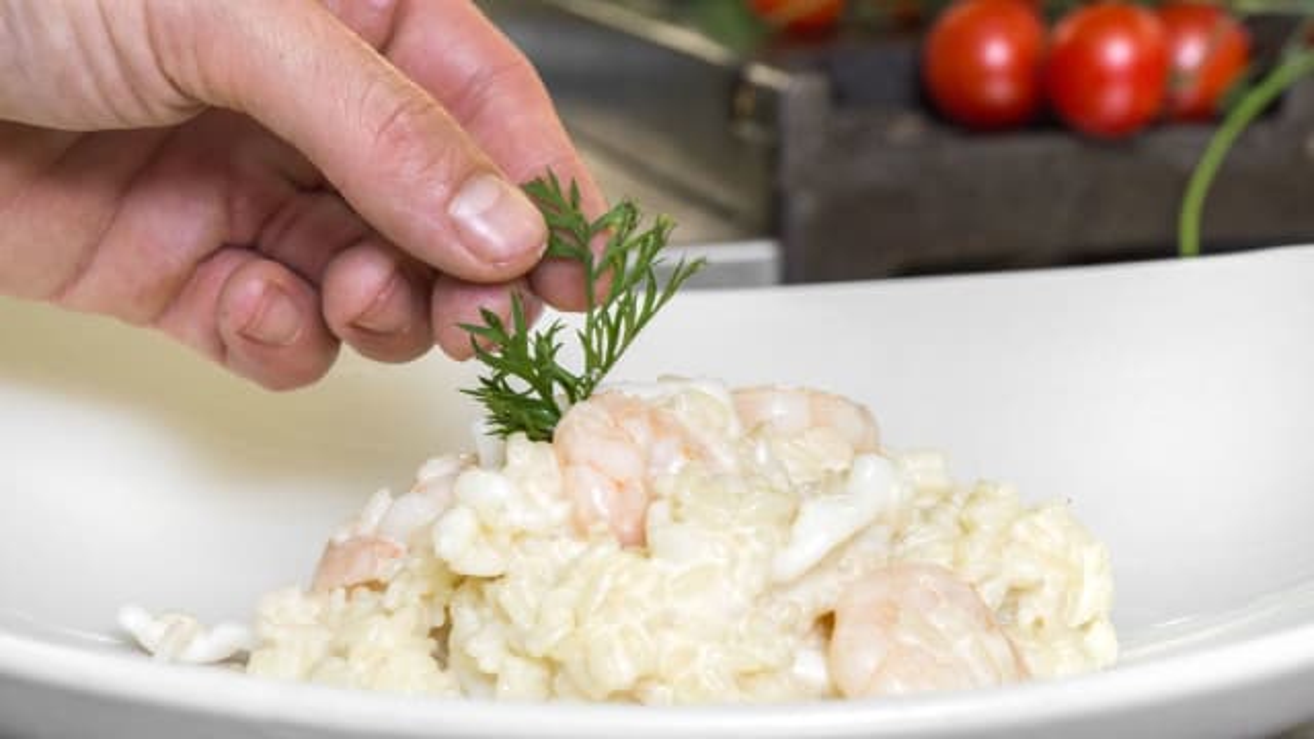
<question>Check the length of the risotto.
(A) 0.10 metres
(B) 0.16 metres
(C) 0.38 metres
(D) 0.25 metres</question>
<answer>(B) 0.16 metres</answer>
